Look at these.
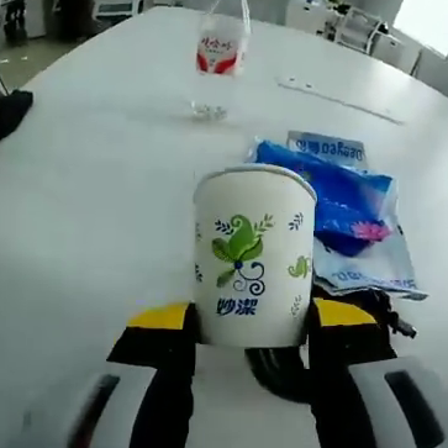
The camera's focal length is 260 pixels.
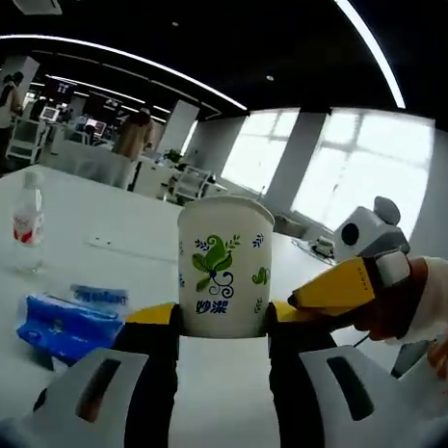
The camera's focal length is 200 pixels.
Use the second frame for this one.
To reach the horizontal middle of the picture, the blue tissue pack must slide right.
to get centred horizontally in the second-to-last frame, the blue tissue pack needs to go left.
